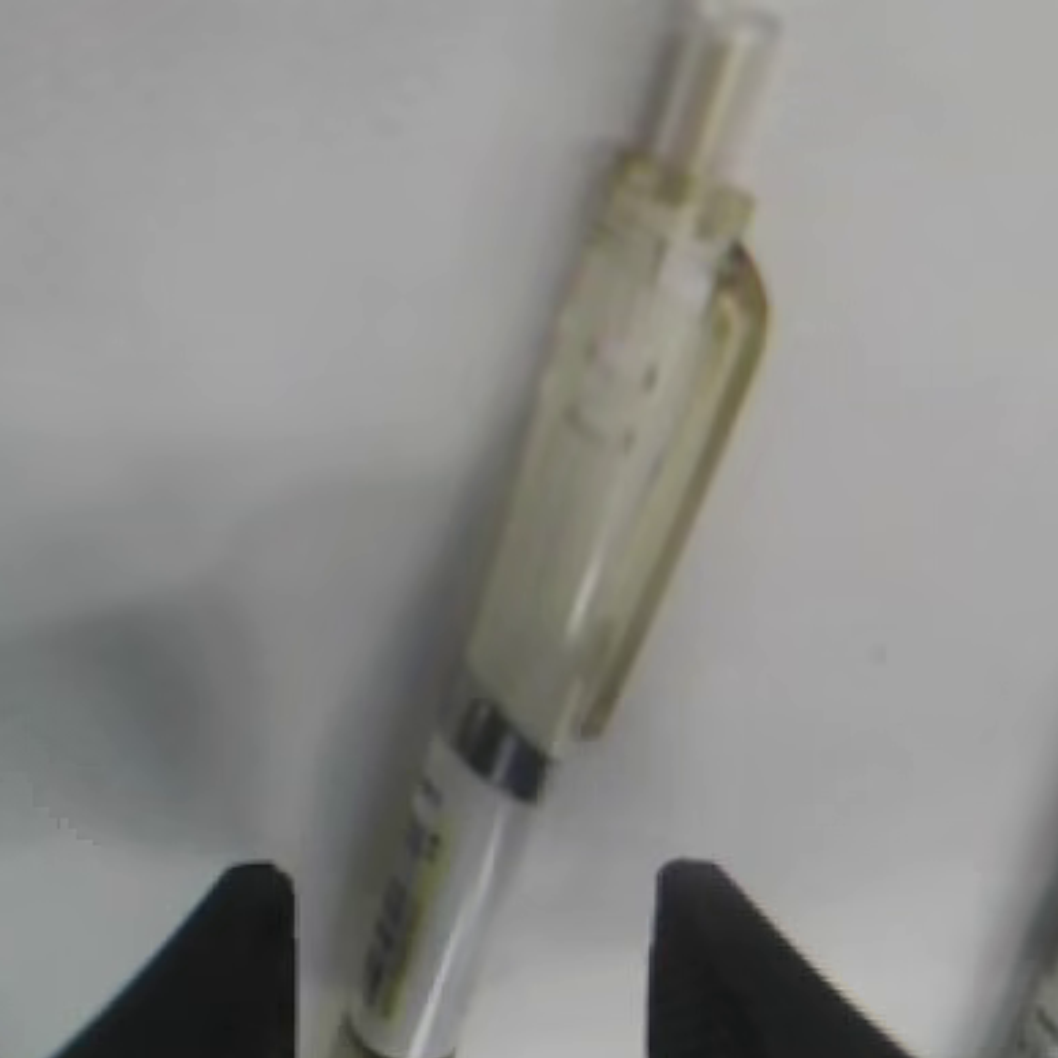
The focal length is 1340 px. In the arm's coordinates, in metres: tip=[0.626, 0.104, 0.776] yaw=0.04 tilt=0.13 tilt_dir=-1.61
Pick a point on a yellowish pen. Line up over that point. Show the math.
Yellowish pen: pixel (533, 740)
Spot straight below the gripper: (476, 941)
Gap right in the picture ≈ 0.005 m
Gap up in the picture ≈ 0.023 m
Picture right, in the arm's axes = (cos(yaw), sin(yaw)) = (cos(0.04), sin(0.04)) = (0.999, 0.040)
Picture up, in the arm's axes = (-sin(yaw), cos(yaw)) = (-0.040, 0.999)
Move = gap right × picture right + gap up × picture up = 0.005 × (0.999, 0.040) + 0.023 × (-0.040, 0.999) = (0.004, 0.023) m
Goal = tip + move = (0.626, 0.104) + (0.004, 0.023) = (0.630, 0.127) m
Length of the move = √(0.004² + 0.023²) = 0.023 m
Lined up already (within 0.02 m)? 0.023 ≥ 0.02, so no
